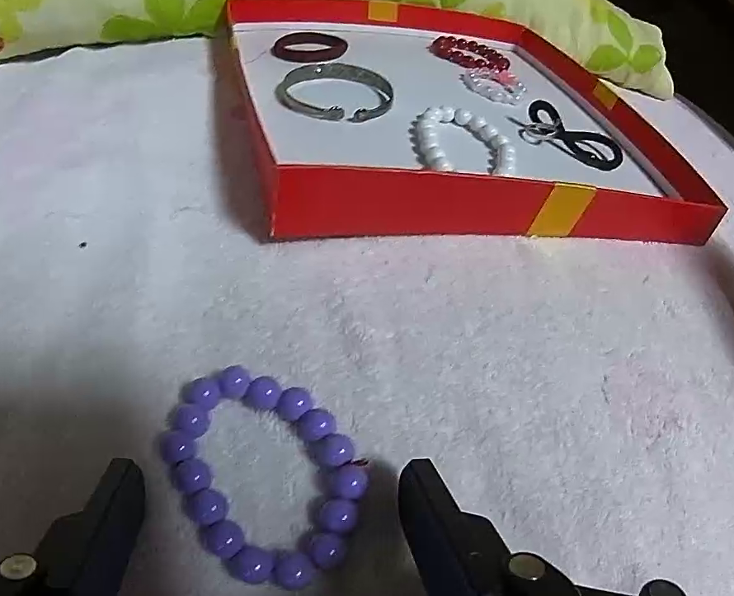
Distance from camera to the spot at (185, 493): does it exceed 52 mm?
yes

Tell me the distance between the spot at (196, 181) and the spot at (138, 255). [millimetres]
53 mm

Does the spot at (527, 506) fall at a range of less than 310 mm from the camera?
yes

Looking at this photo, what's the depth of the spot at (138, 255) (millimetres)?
172 mm

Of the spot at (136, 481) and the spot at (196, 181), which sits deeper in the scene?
the spot at (196, 181)

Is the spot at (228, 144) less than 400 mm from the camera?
yes

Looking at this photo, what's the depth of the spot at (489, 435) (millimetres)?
147 mm

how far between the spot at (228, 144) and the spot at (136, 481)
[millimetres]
175 mm

